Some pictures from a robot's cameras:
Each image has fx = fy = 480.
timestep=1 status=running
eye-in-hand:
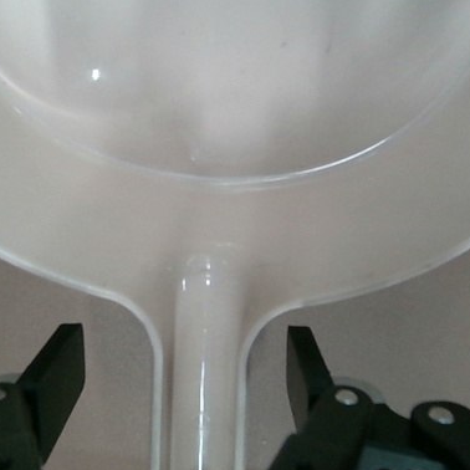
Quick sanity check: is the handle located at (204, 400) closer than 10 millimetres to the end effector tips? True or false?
False.

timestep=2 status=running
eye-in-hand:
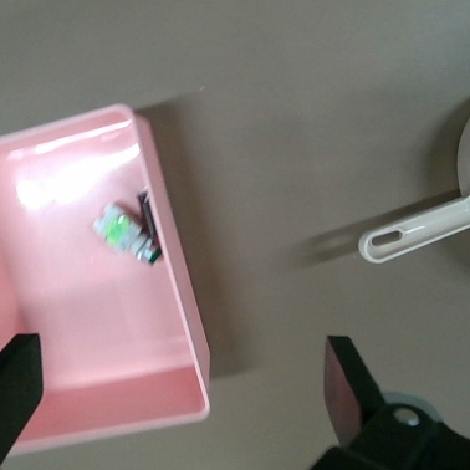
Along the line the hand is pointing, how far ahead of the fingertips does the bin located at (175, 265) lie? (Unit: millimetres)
About 336 millimetres.

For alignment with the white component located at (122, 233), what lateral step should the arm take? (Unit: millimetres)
98 millimetres to the left.

